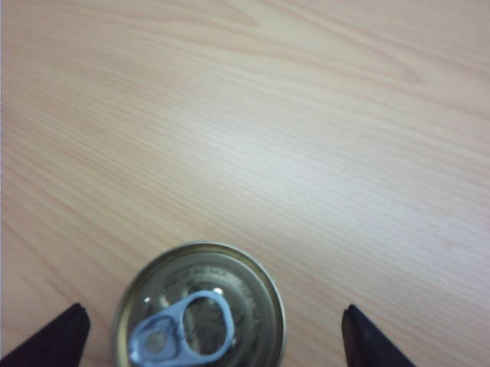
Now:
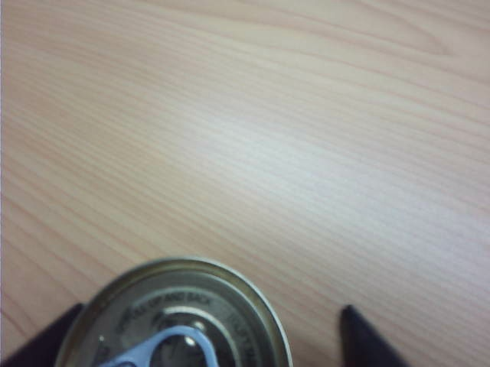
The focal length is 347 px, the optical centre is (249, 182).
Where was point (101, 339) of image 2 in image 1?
[147, 300]
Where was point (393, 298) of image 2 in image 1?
[367, 279]
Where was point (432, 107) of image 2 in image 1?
[404, 126]
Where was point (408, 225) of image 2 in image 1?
[380, 222]
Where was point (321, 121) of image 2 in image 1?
[312, 137]
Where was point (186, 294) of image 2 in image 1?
[208, 269]
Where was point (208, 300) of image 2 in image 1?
[224, 273]
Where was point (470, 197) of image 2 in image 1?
[432, 200]
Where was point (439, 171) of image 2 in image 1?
[408, 179]
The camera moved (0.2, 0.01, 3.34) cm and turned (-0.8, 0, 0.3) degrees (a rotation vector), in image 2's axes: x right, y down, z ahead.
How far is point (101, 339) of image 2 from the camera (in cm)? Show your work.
Same point in image 1: (147, 300)
Lens distortion: small
Corrected for the turn = (147, 300) rotated by (0.8, 0, -0.3) degrees = (148, 295)
Disparity in x = 148 - 101 = 47 px
Pixels from centre = 148 - 249 = -101 px
Depth = (focal length * move right - pixels from centre * move ahead) / disparity = (347 * 0.2 - (-101) * 3.34) / 47 = (69.4 - (-337.34)) / 47 = 406.74 / 47 = 8.7 cm
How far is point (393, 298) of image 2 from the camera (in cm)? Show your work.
Same point in image 1: (367, 279)
Lens distortion: small
Corrected for the turn = (367, 279) rotated by (0.8, 0, -0.3) degrees = (367, 273)
Disparity in x = 367 - 393 = -26 px
Pixels from centre = 367 - 249 = 118 px
Depth = (focal length * move right - pixels from centre * move ahead) / disparity = (347 * 0.2 - 118 * 3.34) / (-26) = (69.4 - 394.12) / (-26) = -324.72 / (-26) = 12.5 cm
